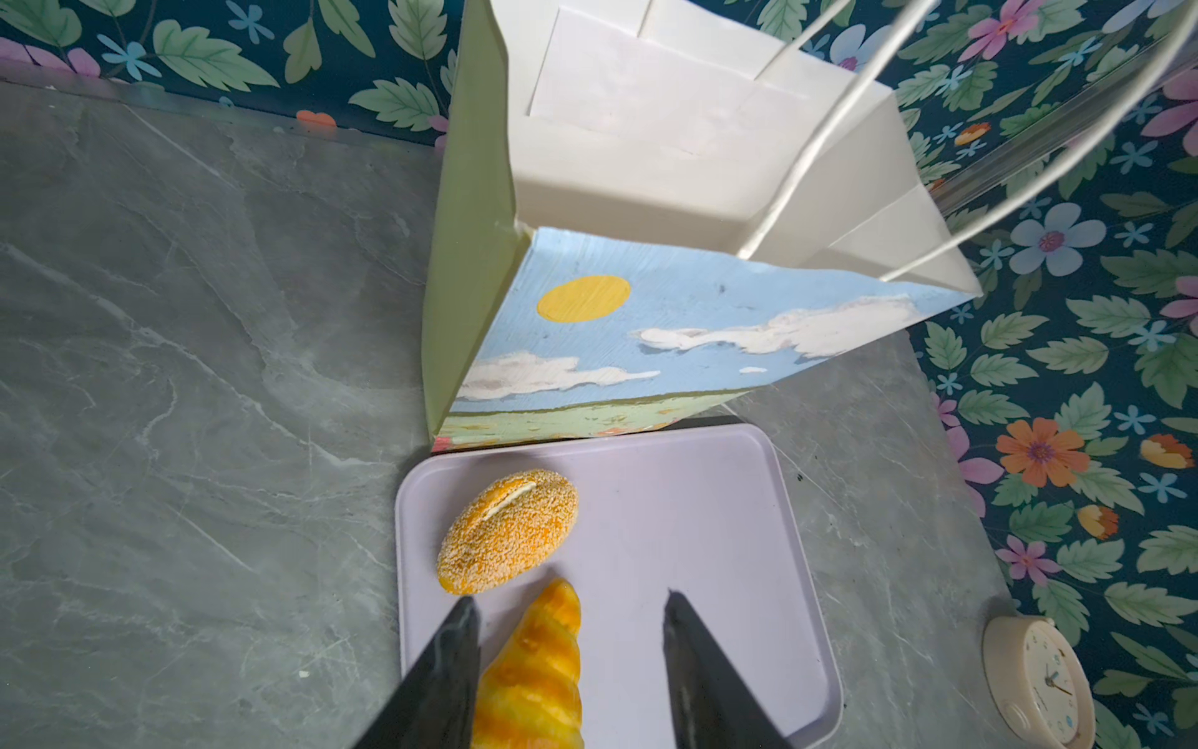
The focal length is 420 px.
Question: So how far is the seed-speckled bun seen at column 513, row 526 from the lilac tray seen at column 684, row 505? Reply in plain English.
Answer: Looks like 18.8 cm.

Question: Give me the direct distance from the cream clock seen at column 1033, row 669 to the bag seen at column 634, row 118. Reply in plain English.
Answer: Just about 70.7 cm.

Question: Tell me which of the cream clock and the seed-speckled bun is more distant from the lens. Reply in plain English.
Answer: The cream clock, I'd say.

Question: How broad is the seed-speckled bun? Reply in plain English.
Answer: Maybe 6.0 cm.

